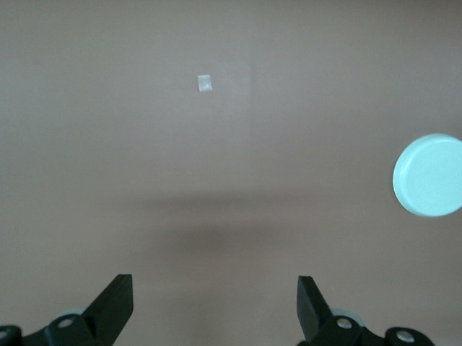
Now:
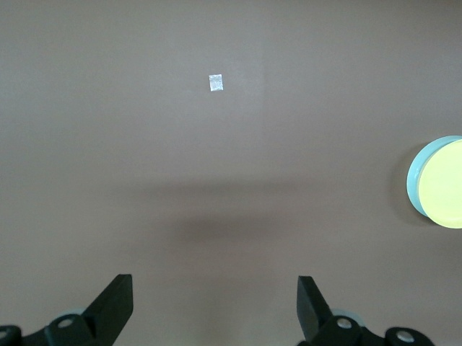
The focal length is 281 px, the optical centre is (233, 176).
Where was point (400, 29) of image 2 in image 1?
[382, 31]
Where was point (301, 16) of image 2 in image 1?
[286, 20]
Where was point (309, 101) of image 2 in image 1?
[295, 101]
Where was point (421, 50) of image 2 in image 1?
[403, 51]
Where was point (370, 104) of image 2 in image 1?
[355, 103]
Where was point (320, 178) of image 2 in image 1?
[307, 176]
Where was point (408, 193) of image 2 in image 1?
[395, 192]
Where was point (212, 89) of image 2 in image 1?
[201, 90]
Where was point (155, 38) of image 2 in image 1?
[146, 40]
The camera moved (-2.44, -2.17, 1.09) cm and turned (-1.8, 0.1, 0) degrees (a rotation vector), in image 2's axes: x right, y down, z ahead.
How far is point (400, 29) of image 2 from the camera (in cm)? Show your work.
Match in image 1: (382, 31)
Lens distortion: small
Without the rotation = (382, 31) rotated by (1.8, -0.1, 0) degrees = (384, 20)
Parallax in x = 384 - 400 = -16 px
Pixels from centre = 384 - 233 = 151 px
Depth = (focal length * move right - pixels from centre * move ahead) / parallax = (281 * (-2.44) - 151 * 1.09) / (-16) = (-685.64 - 164.59) / (-16) = -850.23 / (-16) = 53.1 cm
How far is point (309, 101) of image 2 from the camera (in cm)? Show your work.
Match in image 1: (295, 101)
Lens distortion: small
Without the rotation = (295, 101) rotated by (1.8, -0.1, 0) degrees = (295, 91)
Parallax in x = 295 - 309 = -14 px
Pixels from centre = 295 - 233 = 62 px
Depth = (focal length * move right - pixels from centre * move ahead) / parallax = (281 * (-2.44) - 62 * 1.09) / (-14) = (-685.64 - 67.58) / (-14) = -753.22 / (-14) = 53.8 cm
